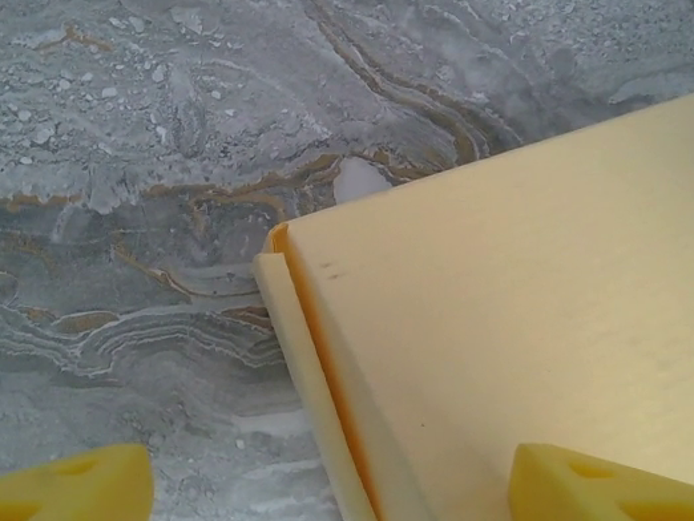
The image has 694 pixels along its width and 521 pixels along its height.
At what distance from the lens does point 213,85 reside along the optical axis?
0.539 ft

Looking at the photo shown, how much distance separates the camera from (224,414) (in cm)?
15.2

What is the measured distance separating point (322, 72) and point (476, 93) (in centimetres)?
5.7

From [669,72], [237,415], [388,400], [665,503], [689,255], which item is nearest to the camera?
[665,503]

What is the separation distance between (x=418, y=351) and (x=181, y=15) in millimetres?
130

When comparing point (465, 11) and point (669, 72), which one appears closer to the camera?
point (465, 11)

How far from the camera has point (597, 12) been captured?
0.212 metres

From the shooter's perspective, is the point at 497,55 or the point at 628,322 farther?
the point at 497,55

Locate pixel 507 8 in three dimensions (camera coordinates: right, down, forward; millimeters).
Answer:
(60, -94, 200)

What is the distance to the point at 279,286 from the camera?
0.126 meters

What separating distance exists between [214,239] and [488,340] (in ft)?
0.285

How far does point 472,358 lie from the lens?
111 millimetres

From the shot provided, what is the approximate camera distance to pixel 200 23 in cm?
16.6

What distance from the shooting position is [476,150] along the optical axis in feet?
0.616

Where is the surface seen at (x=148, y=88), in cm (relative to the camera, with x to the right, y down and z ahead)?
(-6.1, -5.3, 15.8)

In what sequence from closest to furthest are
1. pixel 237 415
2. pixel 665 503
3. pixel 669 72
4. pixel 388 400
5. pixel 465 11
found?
1. pixel 665 503
2. pixel 388 400
3. pixel 237 415
4. pixel 465 11
5. pixel 669 72

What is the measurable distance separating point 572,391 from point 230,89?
130 mm

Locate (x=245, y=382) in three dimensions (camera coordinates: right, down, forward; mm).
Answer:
(-31, 37, 155)

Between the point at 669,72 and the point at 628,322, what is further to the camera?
the point at 669,72

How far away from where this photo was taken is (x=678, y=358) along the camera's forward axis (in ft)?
0.385

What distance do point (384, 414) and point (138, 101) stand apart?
0.119m

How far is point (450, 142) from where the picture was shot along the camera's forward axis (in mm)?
185

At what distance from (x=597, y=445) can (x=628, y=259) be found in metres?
0.047
